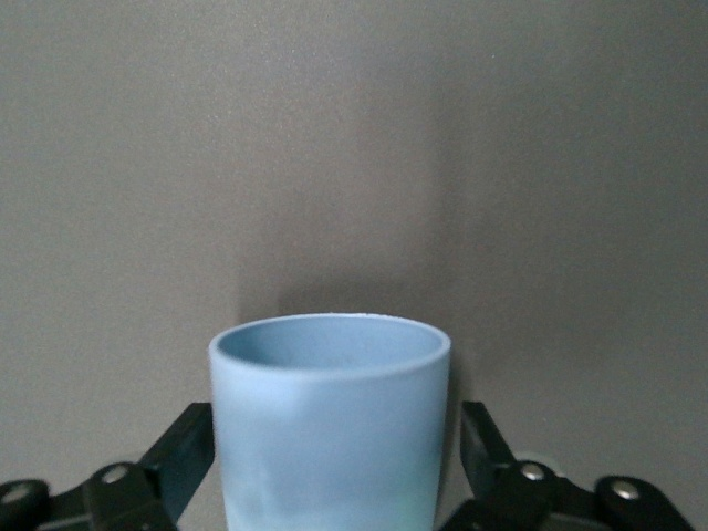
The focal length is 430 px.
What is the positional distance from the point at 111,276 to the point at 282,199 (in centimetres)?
8.3

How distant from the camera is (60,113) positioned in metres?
0.19

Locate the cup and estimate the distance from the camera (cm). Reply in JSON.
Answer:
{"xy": [330, 425], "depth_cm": 12.2}

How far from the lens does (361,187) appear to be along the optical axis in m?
0.18

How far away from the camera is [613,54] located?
17.6cm

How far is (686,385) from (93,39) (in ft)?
0.96

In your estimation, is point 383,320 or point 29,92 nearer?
point 383,320

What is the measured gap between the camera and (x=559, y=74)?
17.7 centimetres

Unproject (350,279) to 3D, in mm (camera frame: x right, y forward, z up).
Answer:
(-3, 180, -5)

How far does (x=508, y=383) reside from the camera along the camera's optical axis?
0.17 metres

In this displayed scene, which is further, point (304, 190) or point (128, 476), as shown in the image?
point (304, 190)

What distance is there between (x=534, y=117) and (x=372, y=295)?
0.330 feet

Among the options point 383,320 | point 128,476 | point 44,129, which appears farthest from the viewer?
point 44,129

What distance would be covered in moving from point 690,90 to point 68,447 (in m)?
0.30

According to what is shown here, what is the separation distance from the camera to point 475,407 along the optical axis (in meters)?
0.14

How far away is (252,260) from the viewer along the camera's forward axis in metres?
0.18

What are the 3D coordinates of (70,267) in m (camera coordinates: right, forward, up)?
(-0.126, 0.187, 0.000)

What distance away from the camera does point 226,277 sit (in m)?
0.18
